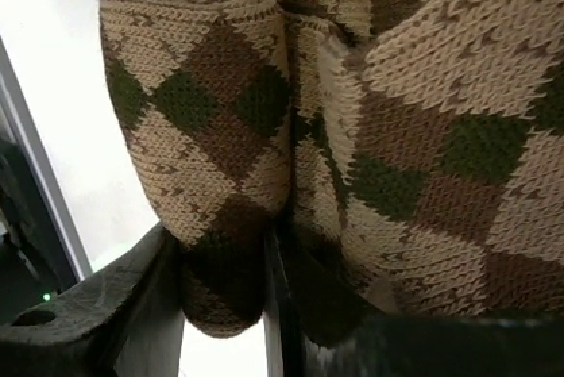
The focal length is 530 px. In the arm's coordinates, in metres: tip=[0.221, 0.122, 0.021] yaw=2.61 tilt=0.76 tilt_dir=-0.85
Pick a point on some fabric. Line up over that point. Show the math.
Fabric: pixel (437, 96)
Spot straight below the gripper: (258, 196)
Offset right in the picture ≈ 0.054 m
Offset up in the picture ≈ 0.066 m
Picture right, in the arm's axes = (cos(yaw), sin(yaw)) = (cos(2.61), sin(2.61)) = (-0.862, 0.507)
Picture up, in the arm's axes = (-sin(yaw), cos(yaw)) = (-0.507, -0.862)
Move = offset right * picture right + offset up * picture up = 0.054 * (-0.862, 0.507) + 0.066 * (-0.507, -0.862) = (-0.080, -0.030) m
Goal = tip + move = (0.221, 0.122) + (-0.080, -0.030) = (0.141, 0.092) m
Distance to move = sqrt((-0.080)^2 + (-0.030)^2) = 0.085 m
Lined up already (within 0.02 m)? 0.085 >= 0.02, so no
